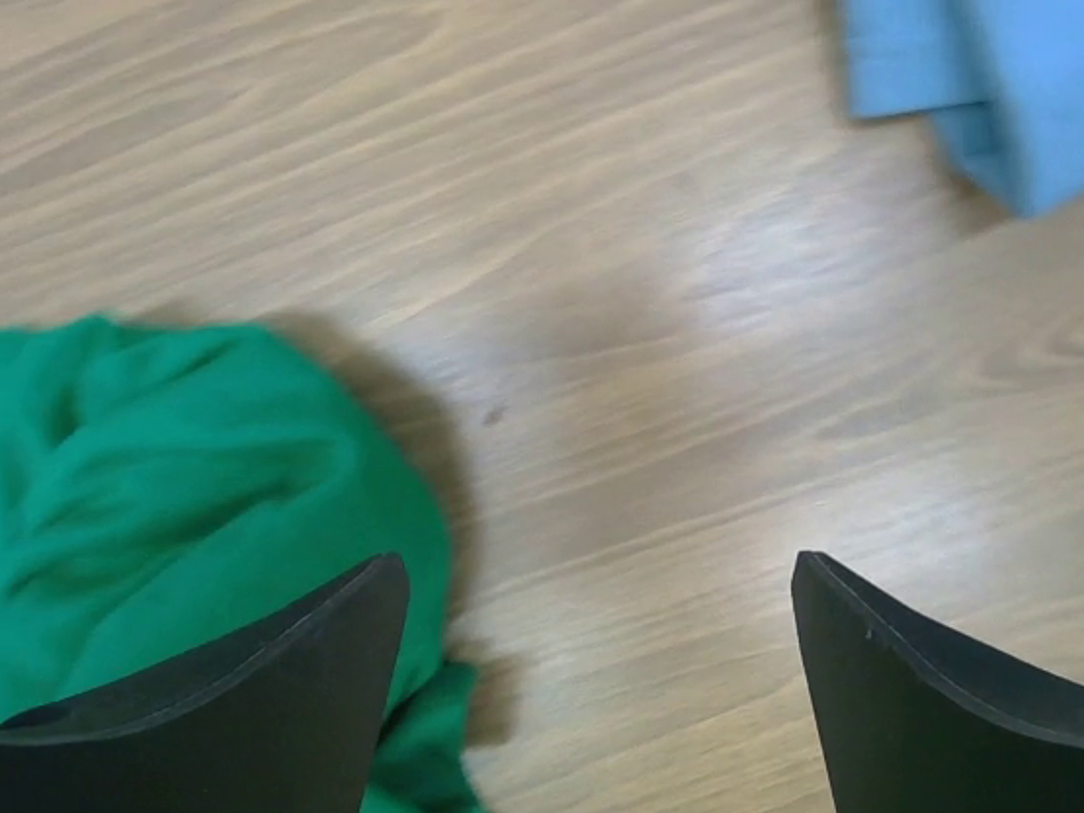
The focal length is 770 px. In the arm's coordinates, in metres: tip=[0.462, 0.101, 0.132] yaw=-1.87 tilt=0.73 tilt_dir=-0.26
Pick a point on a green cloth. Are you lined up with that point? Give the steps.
Green cloth: pixel (194, 477)
Where the gripper would land if it went straight down: (620, 480)
Offset right in the image ~ -0.121 m
Offset up in the image ~ 0.010 m
Image right, in the arm's axes = (cos(yaw), sin(yaw)) = (cos(-1.87), sin(-1.87)) = (-0.295, -0.956)
Image up, in the arm's axes = (-sin(yaw), cos(yaw)) = (0.956, -0.295)
Move = offset right * image right + offset up * image up = -0.121 * (-0.295, -0.956) + 0.010 * (0.956, -0.295) = (0.045, 0.113) m
Goal = tip + move = (0.462, 0.101) + (0.045, 0.113) = (0.507, 0.214) m
Length of the move = sqrt(0.045**2 + 0.113**2) = 0.122 m
Lined up (within 0.02 m)? 0.122 >= 0.02, so no
